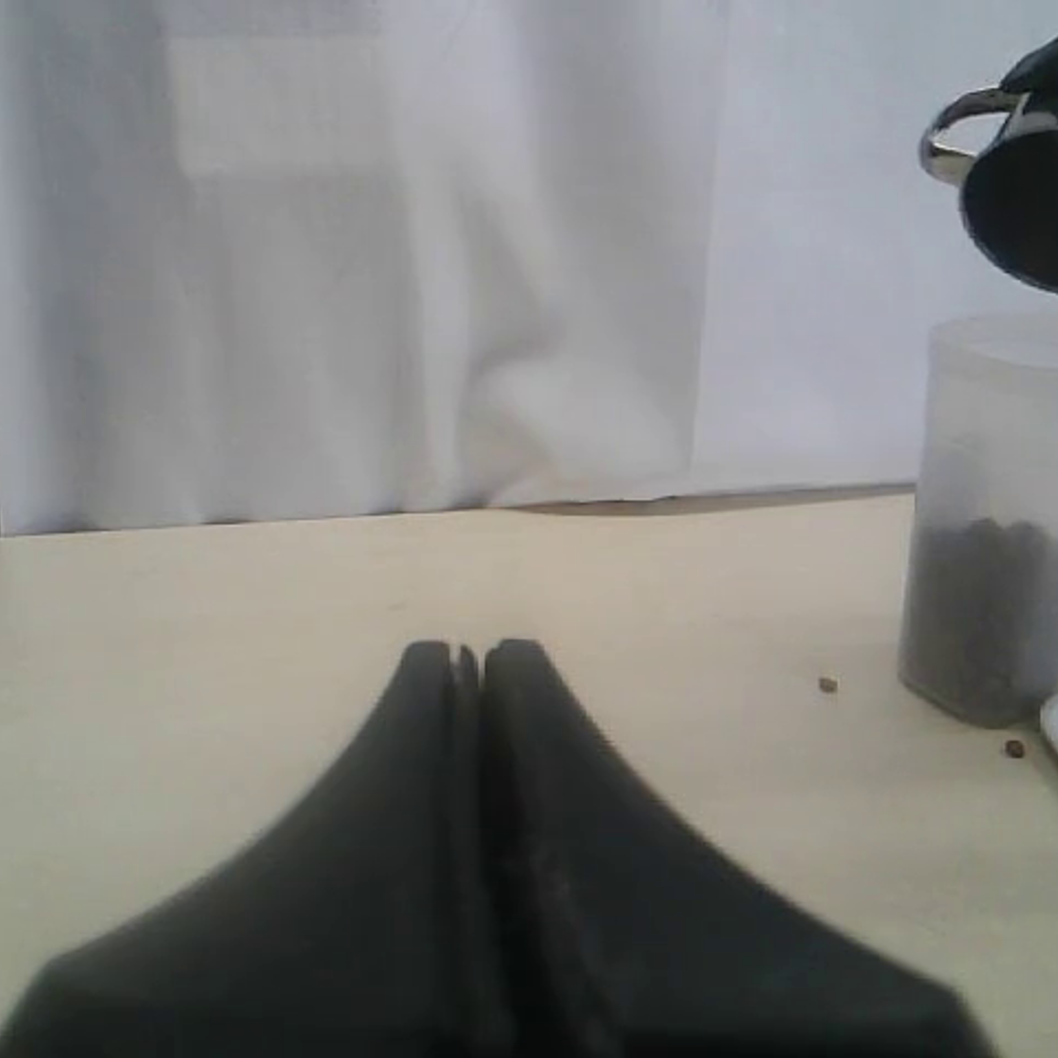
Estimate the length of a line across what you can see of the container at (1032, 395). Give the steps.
True span ~ 18.4 cm
Opposite edges: (1001, 725), (1043, 317)
Span in pixels = sqrt((1043 - 1001)**2 + (725 - 317)**2) = 410 px
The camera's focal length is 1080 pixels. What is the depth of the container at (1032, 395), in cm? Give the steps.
Depth = focal length * true span / span in pixels = 1080 * 18.4 / 410 = 48.5 cm
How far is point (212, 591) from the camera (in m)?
0.641
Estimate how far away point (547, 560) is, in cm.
66.3
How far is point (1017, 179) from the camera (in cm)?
34.1
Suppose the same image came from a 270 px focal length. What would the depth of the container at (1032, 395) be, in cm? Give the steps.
Depth = focal length * true span / span in pixels = 270 * 18.4 / 410 = 12.1 cm
